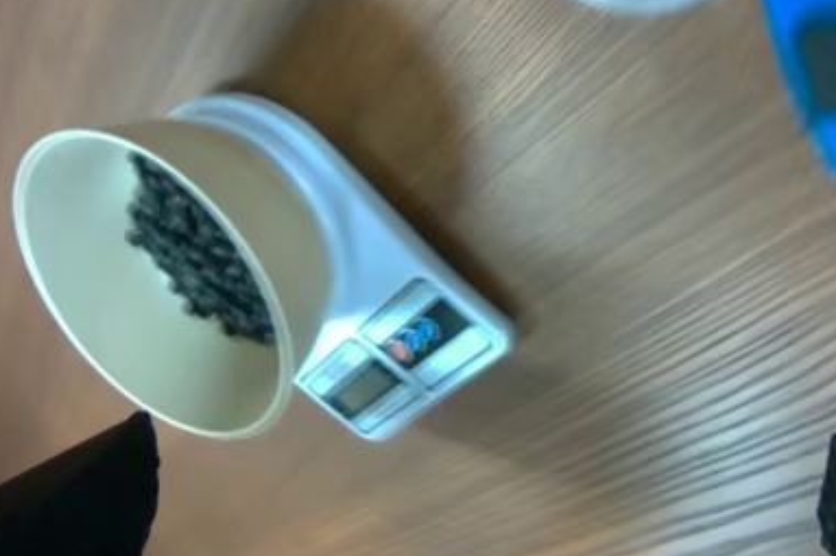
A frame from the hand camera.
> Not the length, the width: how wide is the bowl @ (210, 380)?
~15.1 cm
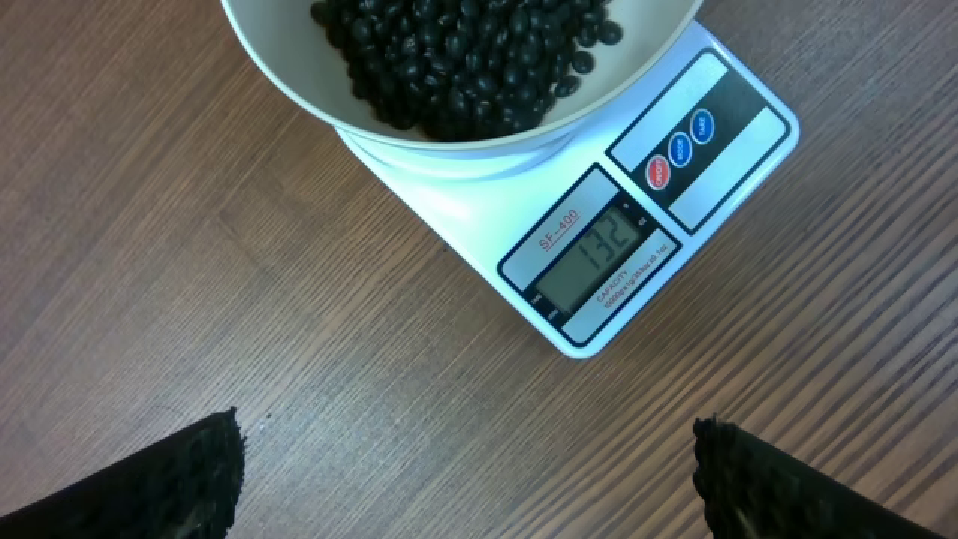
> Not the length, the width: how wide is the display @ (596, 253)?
~2.2 cm
